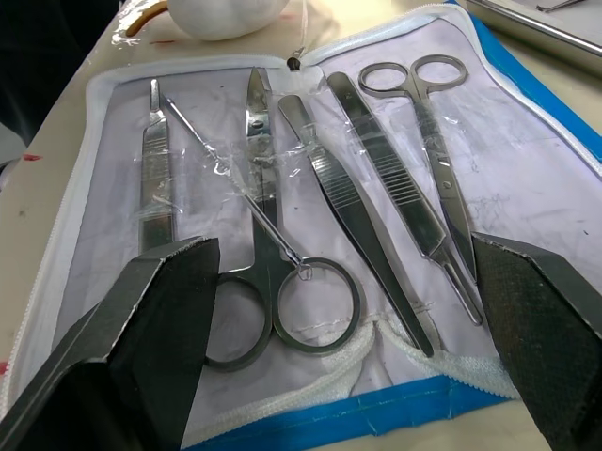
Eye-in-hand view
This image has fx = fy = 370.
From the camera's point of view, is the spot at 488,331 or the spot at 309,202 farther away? The spot at 309,202.
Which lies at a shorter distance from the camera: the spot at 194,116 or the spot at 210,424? The spot at 210,424.
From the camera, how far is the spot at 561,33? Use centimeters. 15.9 centimetres.
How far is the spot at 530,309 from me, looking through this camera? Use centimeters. 7.0 centimetres.
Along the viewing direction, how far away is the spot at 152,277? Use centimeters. 6.7 centimetres.
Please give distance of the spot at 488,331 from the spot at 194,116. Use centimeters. 13.0 centimetres.
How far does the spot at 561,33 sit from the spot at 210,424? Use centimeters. 19.8 centimetres.
